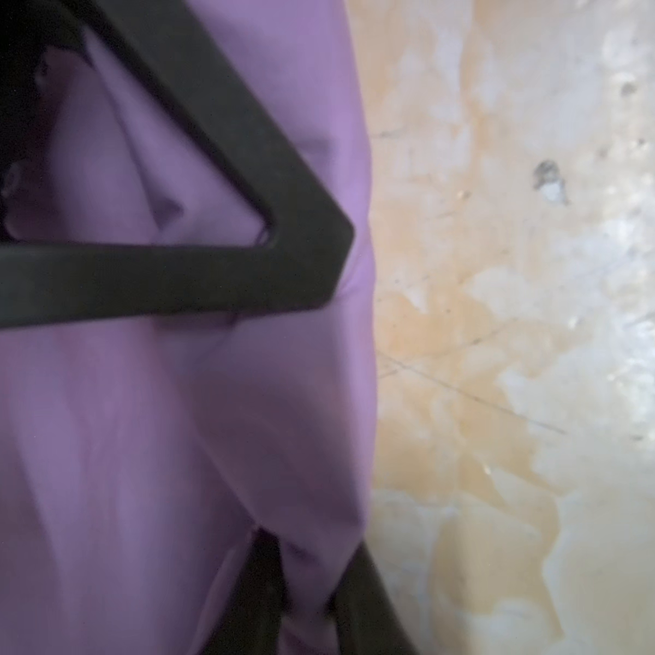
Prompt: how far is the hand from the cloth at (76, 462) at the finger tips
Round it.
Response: I estimate 8 cm.

